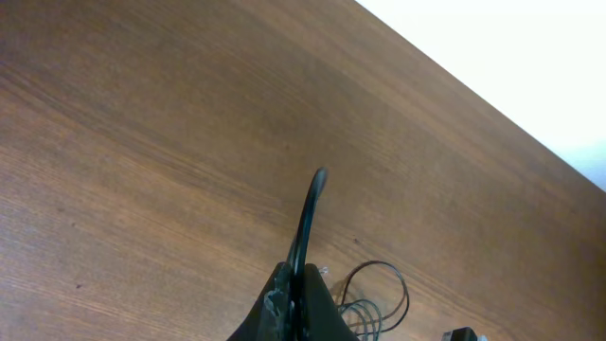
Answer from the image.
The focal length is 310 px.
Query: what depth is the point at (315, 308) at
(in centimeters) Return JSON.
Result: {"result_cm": 6.5}
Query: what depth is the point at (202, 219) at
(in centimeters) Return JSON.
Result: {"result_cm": 39.7}
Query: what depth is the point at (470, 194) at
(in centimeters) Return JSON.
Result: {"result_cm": 58.2}
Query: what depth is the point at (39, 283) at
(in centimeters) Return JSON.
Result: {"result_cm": 32.6}
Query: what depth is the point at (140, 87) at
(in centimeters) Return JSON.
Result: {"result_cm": 39.4}
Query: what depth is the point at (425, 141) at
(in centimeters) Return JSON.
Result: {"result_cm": 56.1}
